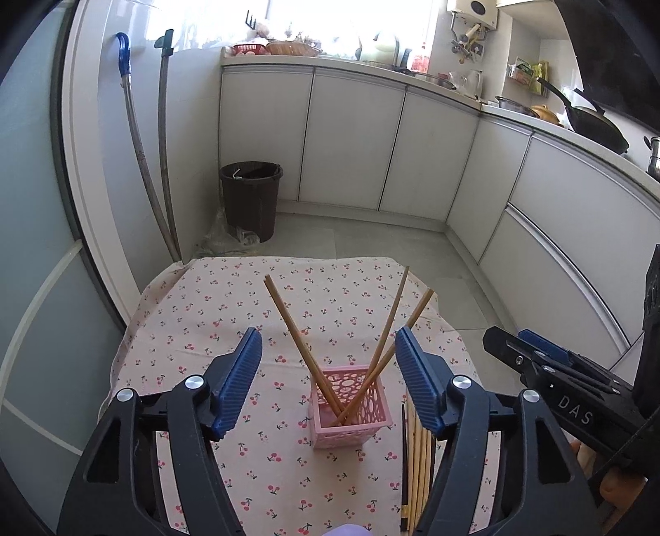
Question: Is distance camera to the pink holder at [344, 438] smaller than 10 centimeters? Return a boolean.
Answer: false

